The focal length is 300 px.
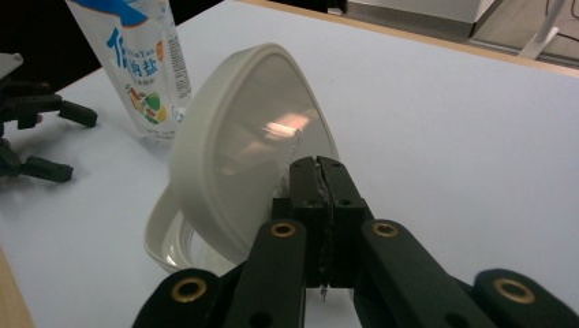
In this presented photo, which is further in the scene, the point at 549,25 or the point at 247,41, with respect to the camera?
the point at 549,25

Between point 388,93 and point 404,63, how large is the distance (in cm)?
6.4

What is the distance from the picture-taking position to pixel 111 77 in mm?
284

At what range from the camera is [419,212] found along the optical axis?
0.800 ft

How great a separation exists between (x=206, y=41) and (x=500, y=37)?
1.57 meters

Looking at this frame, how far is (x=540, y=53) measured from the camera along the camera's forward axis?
1.30 meters

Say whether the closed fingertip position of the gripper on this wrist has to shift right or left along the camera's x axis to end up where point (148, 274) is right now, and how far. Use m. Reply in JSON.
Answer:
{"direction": "left", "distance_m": 0.126}

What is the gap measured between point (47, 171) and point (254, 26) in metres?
0.37

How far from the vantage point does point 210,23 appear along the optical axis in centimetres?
53.1

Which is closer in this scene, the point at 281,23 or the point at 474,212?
the point at 474,212

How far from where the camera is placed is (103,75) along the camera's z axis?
46.5cm

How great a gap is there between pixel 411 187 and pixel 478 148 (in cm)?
7.9

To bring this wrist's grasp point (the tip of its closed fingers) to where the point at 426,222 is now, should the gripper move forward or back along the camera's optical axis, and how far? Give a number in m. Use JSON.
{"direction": "forward", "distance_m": 0.125}

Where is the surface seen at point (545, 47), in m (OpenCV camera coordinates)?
(1.175, -0.533, 1.351)

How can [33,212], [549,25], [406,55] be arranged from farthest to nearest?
1. [549,25]
2. [406,55]
3. [33,212]

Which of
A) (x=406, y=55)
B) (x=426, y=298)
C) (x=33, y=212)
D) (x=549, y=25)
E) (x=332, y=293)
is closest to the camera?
(x=426, y=298)

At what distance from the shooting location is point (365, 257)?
2.66 inches

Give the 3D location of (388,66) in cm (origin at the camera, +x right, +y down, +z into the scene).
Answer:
(12.6, -12.3, 37.6)

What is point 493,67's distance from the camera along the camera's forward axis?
343 millimetres

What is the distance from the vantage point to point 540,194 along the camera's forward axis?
9.35 inches

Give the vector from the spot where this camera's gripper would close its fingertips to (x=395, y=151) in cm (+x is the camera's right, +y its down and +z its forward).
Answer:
(9.4, -1.9, 17.5)

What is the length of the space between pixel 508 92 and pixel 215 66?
1.221 feet

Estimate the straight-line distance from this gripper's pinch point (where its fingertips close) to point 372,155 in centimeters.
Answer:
19.2

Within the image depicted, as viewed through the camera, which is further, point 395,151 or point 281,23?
point 281,23

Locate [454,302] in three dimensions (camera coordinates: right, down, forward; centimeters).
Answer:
(2.8, 2.3, 4.9)

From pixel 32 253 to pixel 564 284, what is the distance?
42.9 cm

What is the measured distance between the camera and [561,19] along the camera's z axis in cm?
143.6
